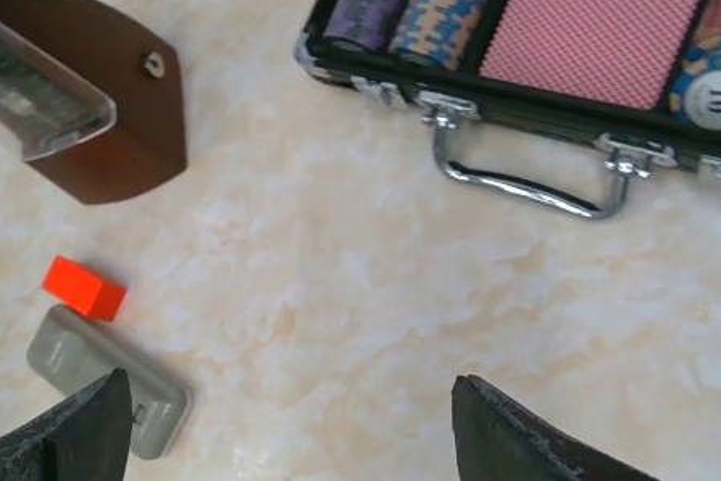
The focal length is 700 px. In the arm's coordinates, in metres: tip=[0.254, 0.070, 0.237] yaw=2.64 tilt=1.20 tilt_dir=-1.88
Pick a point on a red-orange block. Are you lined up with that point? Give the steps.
Red-orange block: at (73, 283)
Going straight down, the gripper lands at: (499, 452)
Offset right in the image ≈ -0.263 m
Offset up in the image ≈ 0.115 m
Image right, in the arm's axes = (cos(yaw), sin(yaw)) = (cos(2.64), sin(2.64)) = (-0.877, 0.481)
Image up, in the arm's axes = (-sin(yaw), cos(yaw)) = (-0.481, -0.877)
Move = offset right · image right + offset up · image up = -0.263 · (-0.877, 0.481) + 0.115 · (-0.481, -0.877) = (0.175, -0.227) m
New position = tip + move = (0.254, 0.070) + (0.175, -0.227) = (0.429, -0.157) m
Length of the move = √(0.175² + (-0.227)²) = 0.287 m
Lined up (within 0.02 m)? 0.287 ≥ 0.02, so no
